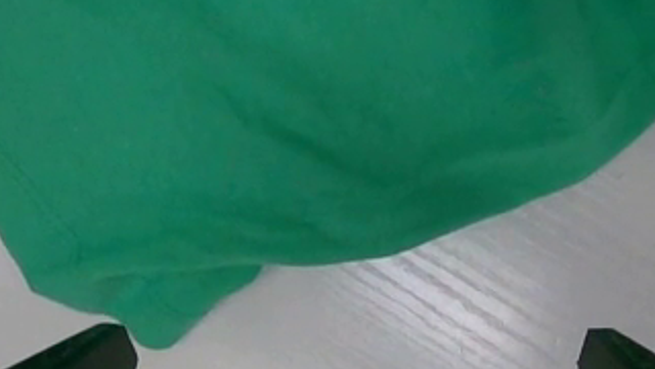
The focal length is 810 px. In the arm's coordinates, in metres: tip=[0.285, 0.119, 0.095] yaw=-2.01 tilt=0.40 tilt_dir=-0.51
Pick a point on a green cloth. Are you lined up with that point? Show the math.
Green cloth: pixel (213, 15)
Where the gripper would land: (357, 177)
Gap right in the picture ~ -0.035 m
Gap up in the picture ~ 0.044 m
Picture right, in the arm's axes = (cos(yaw), sin(yaw)) = (cos(-2.01), sin(-2.01)) = (-0.425, -0.905)
Picture up, in the arm's axes = (-sin(yaw), cos(yaw)) = (0.905, -0.425)
Move = gap right * picture right + gap up * picture up = -0.035 * (-0.425, -0.905) + 0.044 * (0.905, -0.425) = (0.055, 0.013) m
Target = tip + move = (0.285, 0.119) + (0.055, 0.013) = (0.340, 0.132) m
Length of the move = sqrt(0.055**2 + 0.013**2) = 0.057 m
Lined up (within 0.02 m)? 0.057 >= 0.02, so no
